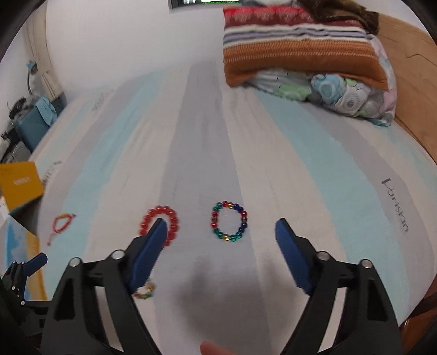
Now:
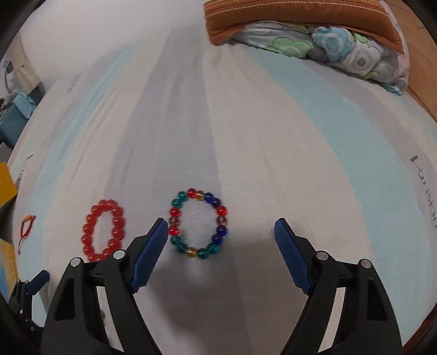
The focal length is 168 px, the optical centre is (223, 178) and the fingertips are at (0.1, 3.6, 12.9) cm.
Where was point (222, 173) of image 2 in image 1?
[243, 193]
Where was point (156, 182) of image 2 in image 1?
[201, 196]
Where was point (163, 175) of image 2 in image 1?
[205, 192]
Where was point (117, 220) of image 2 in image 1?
[174, 219]
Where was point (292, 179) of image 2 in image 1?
[287, 198]
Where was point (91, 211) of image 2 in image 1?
[149, 213]
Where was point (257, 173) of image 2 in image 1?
[265, 194]
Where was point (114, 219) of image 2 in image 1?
[171, 218]
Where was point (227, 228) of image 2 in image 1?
[248, 227]
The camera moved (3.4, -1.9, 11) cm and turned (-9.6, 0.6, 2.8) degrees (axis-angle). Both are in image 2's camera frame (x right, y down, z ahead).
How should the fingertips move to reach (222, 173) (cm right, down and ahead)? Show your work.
Match in image 1: (243, 193)
Lens distortion: too large to triangulate
Depth ~ 17.9 cm
Right of the camera = (x - centre x) * depth / focal length = (222 - 223) * 17.9 / 168 = -0.1 cm
Down from the camera = (y - centre y) * depth / focal length = (173 - 178) * 17.9 / 168 = -0.5 cm
From the fingertips = (right, down, depth) - fingertips = (-0.1, -0.5, 17.9) - (0.1, 3.6, 12.9) = (-0.2, -4.1, 5.0) cm
Between the fingers? no
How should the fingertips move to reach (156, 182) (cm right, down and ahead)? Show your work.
Match in image 1: (201, 196)
Lens distortion: small
With the camera's turn undone = (201, 196) rotated by (9.6, -0.6, -2.8) degrees = (200, 169)
Shift in x = 200 - 156 = 44 px
Pixels from centre = 200 - 223 = -23 px
Depth = (focal length * move right - pixels from centre * move ahead) / shift = (168 * 3.4 - (-23) * 11) / 44 = (571.2 - (-253)) / 44 = 824.2 / 44 = 18.7 cm
Right of the camera ~ -7.8 cm
Down from the camera ~ 0.5 cm
From the fingertips = (right, down, depth) - fingertips = (-7.8, 0.5, 18.7) - (0.1, 3.6, 12.9) = (-7.9, -3.1, 5.8) cm
Between the fingers? no
